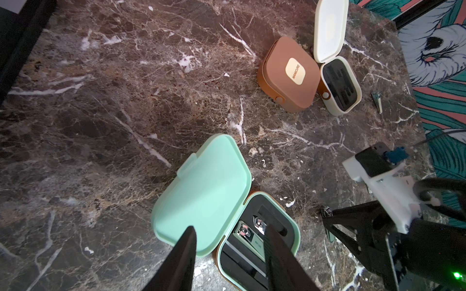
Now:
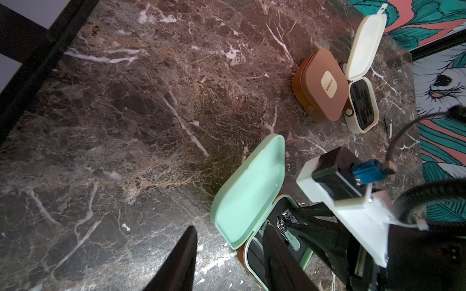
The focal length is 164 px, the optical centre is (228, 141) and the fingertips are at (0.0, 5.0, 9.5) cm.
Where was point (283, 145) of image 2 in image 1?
[234, 143]
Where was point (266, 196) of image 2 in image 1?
[235, 197]
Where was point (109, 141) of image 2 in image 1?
[63, 168]
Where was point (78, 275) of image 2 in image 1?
out of view
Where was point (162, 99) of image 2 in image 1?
[114, 119]
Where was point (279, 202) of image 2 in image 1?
[253, 201]
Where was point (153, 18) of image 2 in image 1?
[96, 42]
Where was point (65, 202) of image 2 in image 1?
[22, 235]
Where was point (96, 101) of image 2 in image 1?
[45, 132]
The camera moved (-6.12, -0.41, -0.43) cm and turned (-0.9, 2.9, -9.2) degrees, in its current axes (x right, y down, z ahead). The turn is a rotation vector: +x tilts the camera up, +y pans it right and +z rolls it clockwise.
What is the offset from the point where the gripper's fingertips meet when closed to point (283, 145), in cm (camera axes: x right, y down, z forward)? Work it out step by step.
Match in image 1: (234, 143)
Lens distortion: small
Corrected for the turn = (234, 143) rotated by (0.9, -2.9, 9.2) degrees = (226, 141)
Disparity in x = 226 - 283 = -57 px
Pixels from centre = 226 - 228 = -2 px
Depth = (focal length · move right - pixels from centre · move ahead) / disparity = (164 · (-6.12) - (-2) · (-0.43)) / (-57) = (-1003.68 - 0.86) / (-57) = -1004.54 / (-57) = 17.6 cm
Right of the camera = (x - centre x) · depth / focal length = (283 - 228) · 17.6 / 164 = 5.9 cm
Down from the camera = (y - centre y) · depth / focal length = (145 - 141) · 17.6 / 164 = 0.4 cm
Offset = (right, down, depth) - fingertips = (5.9, 0.4, 17.6) - (0.0, 5.0, 9.5) = (5.9, -4.6, 8.1) cm
Is that point where the fingertips would close? no
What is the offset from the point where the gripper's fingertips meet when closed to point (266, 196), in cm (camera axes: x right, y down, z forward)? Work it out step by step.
Match in image 1: (235, 197)
Lens distortion: small
Corrected for the turn = (235, 197) rotated by (0.9, -2.9, 9.2) degrees = (218, 194)
Disparity in x = 218 - 266 = -48 px
Pixels from centre = 218 - 228 = -10 px
Depth = (focal length · move right - pixels from centre · move ahead) / disparity = (164 · (-6.12) - (-10) · (-0.43)) / (-48) = (-1003.68 - 4.3) / (-48) = -1007.98 / (-48) = 21.0 cm
Right of the camera ≈ 4.8 cm
Down from the camera ≈ 6.6 cm
Offset = (right, down, depth) - fingertips = (4.8, 6.6, 21.0) - (0.0, 5.0, 9.5) = (4.8, 1.6, 11.5) cm
Is that point where the fingertips would close? no
